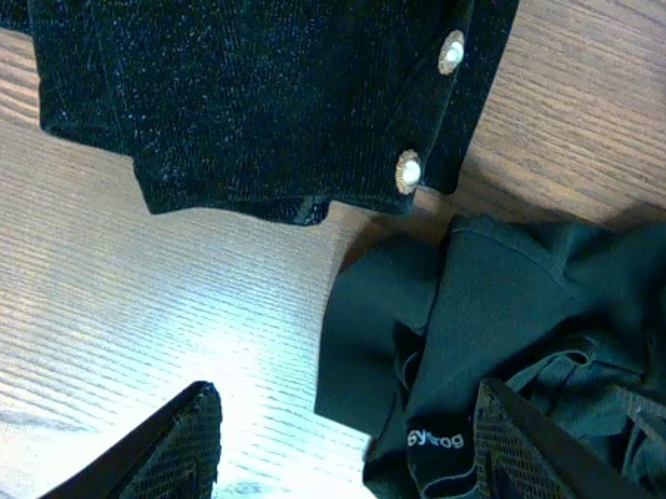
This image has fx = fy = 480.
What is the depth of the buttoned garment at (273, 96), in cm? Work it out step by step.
Real size ≈ 27.0 cm
Opposite edges: (40, 96), (486, 96)
Size in pixels = 486 − 40 = 446 px
Depth = focal length × real size / size in pixels = 480 × 27.0 / 446 = 29.1 cm
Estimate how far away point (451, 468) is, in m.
0.258
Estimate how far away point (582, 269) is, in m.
0.301
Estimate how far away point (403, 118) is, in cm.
25.8
